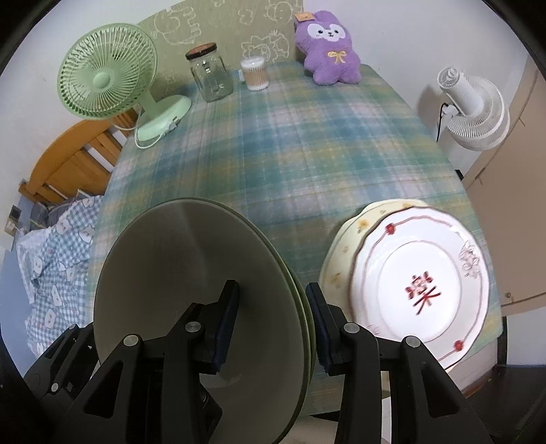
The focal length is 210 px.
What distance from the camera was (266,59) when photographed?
0.43m

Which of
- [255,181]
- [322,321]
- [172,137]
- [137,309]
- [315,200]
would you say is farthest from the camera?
[172,137]

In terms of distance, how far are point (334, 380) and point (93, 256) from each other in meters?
0.45

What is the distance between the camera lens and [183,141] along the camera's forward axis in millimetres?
368

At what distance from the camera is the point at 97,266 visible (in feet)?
0.95

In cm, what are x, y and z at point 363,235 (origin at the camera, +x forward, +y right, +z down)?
(19.9, 9.3, 0.1)

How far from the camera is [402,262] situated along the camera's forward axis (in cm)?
19.3

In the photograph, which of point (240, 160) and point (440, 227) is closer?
point (440, 227)

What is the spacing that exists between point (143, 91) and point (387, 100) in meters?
0.51

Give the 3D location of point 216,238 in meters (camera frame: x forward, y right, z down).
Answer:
(0.098, -0.026, 0.002)

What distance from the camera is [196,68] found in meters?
0.32

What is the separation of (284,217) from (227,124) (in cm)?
23.9

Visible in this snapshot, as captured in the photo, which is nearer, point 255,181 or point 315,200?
point 315,200

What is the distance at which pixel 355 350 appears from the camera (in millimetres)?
62

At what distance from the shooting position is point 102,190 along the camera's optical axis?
73.7 centimetres

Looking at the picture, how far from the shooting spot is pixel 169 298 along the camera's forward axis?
12.1cm

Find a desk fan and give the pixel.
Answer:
[106, 72]

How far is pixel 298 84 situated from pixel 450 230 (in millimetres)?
425
